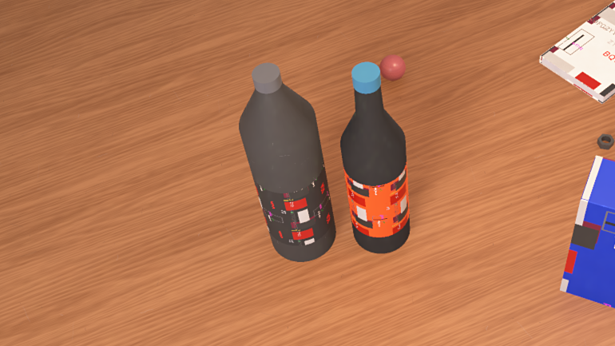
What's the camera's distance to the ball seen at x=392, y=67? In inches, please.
About 48.8 inches.
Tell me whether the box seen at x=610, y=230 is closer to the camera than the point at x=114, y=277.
Yep.
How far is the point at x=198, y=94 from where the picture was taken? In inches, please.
About 51.3 inches.
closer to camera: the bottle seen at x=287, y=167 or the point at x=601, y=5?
The bottle seen at x=287, y=167.
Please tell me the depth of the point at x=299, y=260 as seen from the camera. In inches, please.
About 43.0 inches.
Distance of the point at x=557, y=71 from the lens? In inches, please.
About 48.6 inches.
